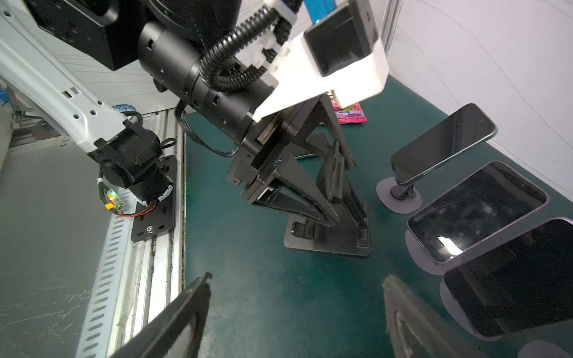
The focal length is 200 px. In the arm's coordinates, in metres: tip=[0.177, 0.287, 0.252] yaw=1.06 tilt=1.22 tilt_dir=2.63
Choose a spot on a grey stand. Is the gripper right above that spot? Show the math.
Grey stand: at (406, 206)
Spot straight below the gripper: (295, 344)
Offset right in the image ≈ 0.217 m
Offset up in the image ≈ 0.195 m
Image right, in the arm's axes = (cos(yaw), sin(yaw)) = (cos(1.06), sin(1.06)) = (0.489, 0.872)
Image up, in the arm's axes = (-sin(yaw), cos(yaw)) = (-0.872, 0.489)
Move = offset right × image right + offset up × image up = 0.217 × (0.489, 0.872) + 0.195 × (-0.872, 0.489) = (-0.064, 0.285) m
New position = tip + move = (0.177, 0.287) + (-0.064, 0.285) = (0.113, 0.572) m
Length of the move = √((-0.064)² + 0.285²) = 0.292 m
Lined up (within 0.02 m)? 0.292 ≥ 0.02, so no
